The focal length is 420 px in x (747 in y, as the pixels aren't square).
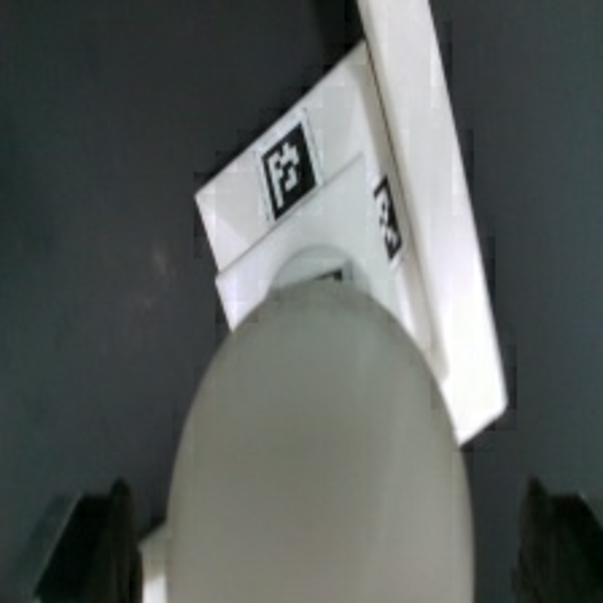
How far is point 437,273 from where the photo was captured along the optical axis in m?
0.18

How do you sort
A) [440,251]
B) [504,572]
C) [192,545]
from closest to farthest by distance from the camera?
[192,545] < [440,251] < [504,572]

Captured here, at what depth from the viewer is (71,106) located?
0.20 metres

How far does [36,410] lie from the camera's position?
22.5 centimetres

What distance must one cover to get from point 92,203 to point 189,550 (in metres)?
0.16

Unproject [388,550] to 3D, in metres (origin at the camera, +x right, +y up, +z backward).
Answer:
(0.015, -0.026, -0.077)

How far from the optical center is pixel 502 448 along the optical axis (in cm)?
22.7

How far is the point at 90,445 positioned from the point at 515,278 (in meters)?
0.23

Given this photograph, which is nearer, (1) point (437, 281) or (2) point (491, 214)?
(1) point (437, 281)

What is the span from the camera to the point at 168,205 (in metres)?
0.21

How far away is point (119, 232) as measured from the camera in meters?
0.21

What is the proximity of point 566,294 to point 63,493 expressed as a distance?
0.27 m

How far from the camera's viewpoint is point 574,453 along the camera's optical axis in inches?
8.96

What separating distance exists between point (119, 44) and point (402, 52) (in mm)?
126

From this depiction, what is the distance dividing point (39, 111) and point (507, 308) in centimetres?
23.2

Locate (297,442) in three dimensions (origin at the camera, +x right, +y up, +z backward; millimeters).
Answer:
(-2, -15, -79)

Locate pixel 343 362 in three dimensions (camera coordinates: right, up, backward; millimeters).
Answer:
(7, -7, -81)

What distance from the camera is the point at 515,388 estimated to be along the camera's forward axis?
222mm

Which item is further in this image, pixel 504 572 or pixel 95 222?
pixel 504 572

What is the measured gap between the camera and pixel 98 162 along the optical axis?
0.20 meters

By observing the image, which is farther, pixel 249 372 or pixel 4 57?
pixel 4 57

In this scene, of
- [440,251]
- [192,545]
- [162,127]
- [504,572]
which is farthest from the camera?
[504,572]

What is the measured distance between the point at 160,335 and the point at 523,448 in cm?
19.4
